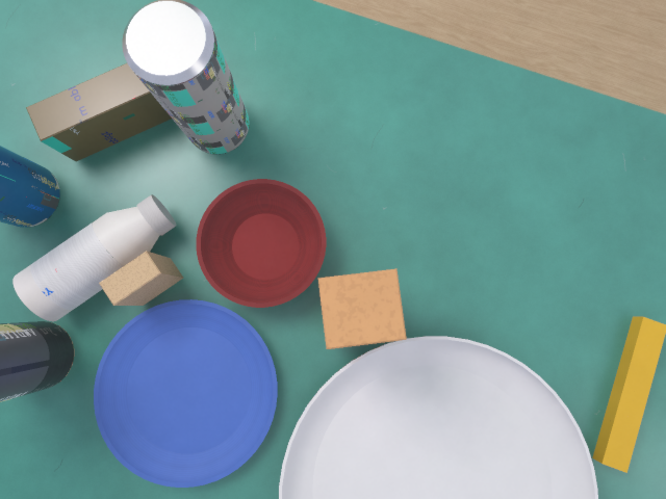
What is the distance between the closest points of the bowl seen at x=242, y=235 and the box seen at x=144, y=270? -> Approx. 2 centimeters.
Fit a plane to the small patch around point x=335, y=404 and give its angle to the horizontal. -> Approx. 22 deg.
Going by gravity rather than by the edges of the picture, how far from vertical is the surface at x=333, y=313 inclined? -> Approx. 90 deg.
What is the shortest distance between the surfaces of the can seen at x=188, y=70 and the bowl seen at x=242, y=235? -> Approx. 4 centimeters.
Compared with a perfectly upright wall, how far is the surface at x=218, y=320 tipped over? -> Approx. 67 deg.
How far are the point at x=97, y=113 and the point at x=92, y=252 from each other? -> Approx. 10 centimeters.
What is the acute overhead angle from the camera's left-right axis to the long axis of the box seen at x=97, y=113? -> Approx. 26 deg.
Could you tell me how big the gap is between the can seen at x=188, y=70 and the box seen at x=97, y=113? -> Approx. 1 centimeter.
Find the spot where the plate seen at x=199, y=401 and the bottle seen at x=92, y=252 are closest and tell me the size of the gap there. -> Approx. 3 centimeters.
